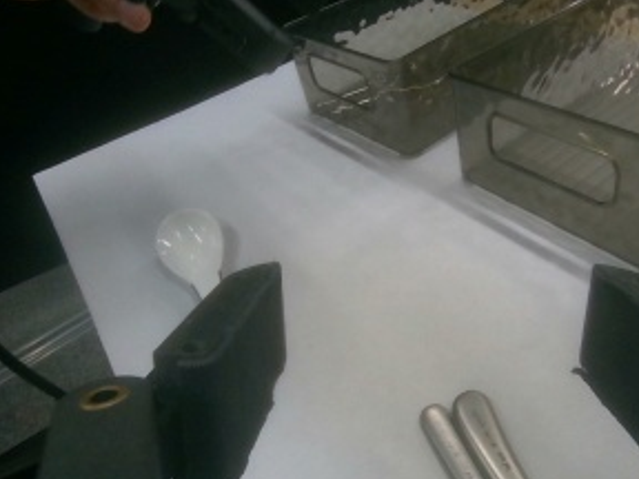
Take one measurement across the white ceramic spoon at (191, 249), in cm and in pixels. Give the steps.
Physical size ~ 4.3 cm
Endpoints: (171, 270), (218, 223)
Size in pixels = sqrt((218 - 171)**2 + (270 - 223)**2) = 66 px
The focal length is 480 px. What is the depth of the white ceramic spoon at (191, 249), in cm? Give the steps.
Depth = focal length * physical size / size in pixels = 480 * 4.3 / 66 = 31.3 cm
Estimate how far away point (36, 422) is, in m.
1.024
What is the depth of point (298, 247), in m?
0.316
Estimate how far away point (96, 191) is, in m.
0.413
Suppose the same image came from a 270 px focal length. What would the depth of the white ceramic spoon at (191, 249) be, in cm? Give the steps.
Depth = focal length * physical size / size in pixels = 270 * 4.3 / 66 = 17.6 cm
